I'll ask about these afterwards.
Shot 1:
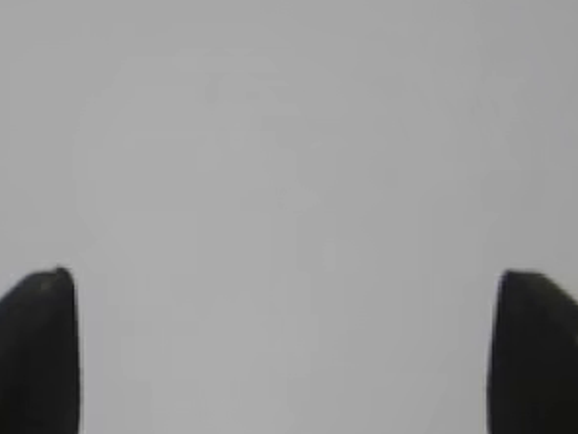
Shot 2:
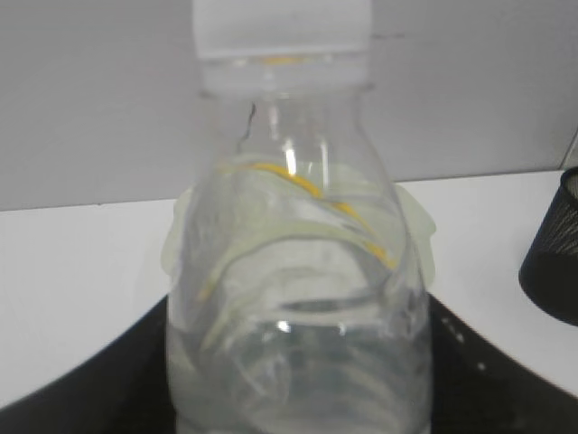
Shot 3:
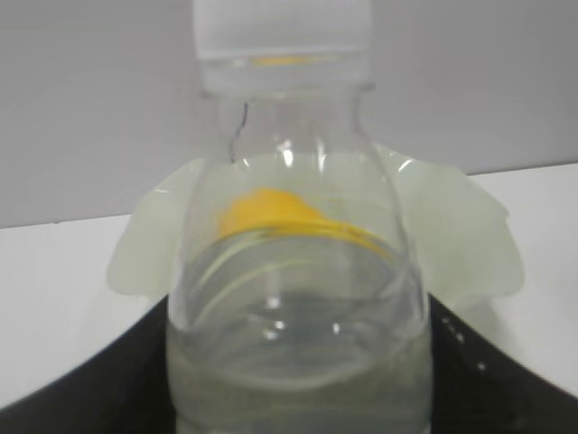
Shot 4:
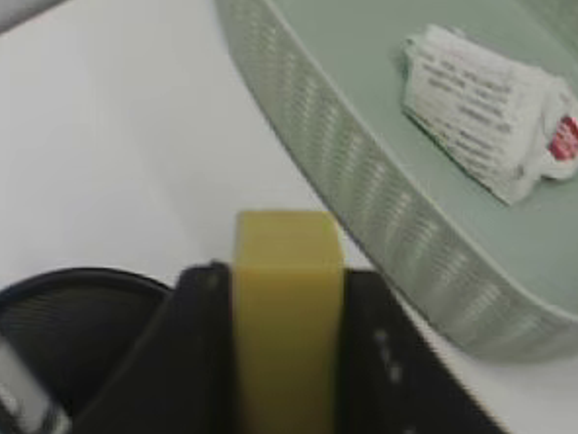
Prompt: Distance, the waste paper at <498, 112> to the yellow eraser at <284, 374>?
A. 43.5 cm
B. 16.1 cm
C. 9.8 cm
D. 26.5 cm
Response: D. 26.5 cm

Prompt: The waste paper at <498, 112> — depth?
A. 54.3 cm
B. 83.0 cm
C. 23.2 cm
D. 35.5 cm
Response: D. 35.5 cm

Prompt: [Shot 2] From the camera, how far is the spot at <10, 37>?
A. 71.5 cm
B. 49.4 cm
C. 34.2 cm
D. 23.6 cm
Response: C. 34.2 cm

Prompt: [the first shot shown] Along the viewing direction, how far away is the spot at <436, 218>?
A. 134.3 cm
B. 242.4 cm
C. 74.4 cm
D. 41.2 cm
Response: D. 41.2 cm

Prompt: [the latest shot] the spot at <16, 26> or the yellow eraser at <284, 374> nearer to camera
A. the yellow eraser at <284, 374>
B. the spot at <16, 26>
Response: A. the yellow eraser at <284, 374>

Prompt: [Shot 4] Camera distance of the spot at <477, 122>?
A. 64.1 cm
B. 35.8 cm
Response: B. 35.8 cm

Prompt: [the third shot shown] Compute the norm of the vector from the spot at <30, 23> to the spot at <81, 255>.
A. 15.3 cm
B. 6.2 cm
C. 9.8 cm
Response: A. 15.3 cm

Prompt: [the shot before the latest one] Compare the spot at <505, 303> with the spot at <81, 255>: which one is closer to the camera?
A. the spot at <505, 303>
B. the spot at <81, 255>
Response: A. the spot at <505, 303>

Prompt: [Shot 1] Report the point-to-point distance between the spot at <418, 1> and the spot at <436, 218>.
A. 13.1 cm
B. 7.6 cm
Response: A. 13.1 cm

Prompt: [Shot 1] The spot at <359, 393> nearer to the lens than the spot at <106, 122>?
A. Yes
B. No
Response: A. Yes

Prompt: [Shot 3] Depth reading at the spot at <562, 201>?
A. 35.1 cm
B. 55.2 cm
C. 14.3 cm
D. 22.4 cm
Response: A. 35.1 cm

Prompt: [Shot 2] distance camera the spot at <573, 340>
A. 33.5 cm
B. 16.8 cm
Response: A. 33.5 cm

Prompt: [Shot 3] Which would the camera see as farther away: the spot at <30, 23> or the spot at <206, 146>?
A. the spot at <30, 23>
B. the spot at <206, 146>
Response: B. the spot at <206, 146>

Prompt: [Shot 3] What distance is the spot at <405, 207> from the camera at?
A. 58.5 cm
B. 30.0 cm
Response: B. 30.0 cm

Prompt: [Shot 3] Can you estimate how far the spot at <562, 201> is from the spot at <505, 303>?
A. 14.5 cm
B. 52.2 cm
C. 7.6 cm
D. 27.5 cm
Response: A. 14.5 cm

